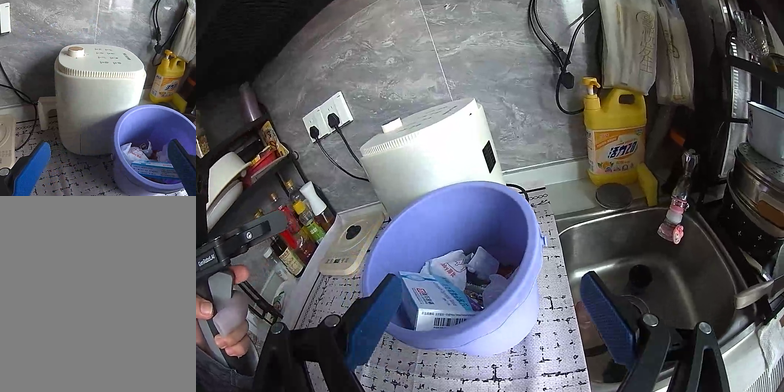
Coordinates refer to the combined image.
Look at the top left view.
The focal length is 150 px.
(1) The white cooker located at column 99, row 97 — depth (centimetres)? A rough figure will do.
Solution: Approx. 28 centimetres.
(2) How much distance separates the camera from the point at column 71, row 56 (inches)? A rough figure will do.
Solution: Approx. 12 inches.
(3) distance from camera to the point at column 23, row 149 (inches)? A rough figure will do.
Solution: Approx. 15 inches.
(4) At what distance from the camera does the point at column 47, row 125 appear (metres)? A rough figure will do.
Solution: Approx. 0.43 metres.
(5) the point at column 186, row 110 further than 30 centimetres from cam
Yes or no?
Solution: Yes.
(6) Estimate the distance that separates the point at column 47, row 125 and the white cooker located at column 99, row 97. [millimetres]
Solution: Approx. 232 millimetres.
